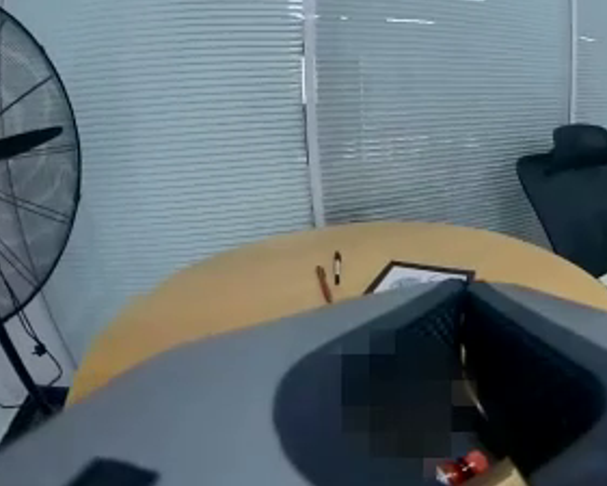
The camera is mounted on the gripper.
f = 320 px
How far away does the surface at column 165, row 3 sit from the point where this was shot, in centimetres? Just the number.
83.9
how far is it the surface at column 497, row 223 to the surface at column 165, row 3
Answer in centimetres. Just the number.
138.0
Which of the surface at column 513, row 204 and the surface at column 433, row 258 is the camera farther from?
surface at column 513, row 204
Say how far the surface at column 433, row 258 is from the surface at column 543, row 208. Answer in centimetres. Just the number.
50.7
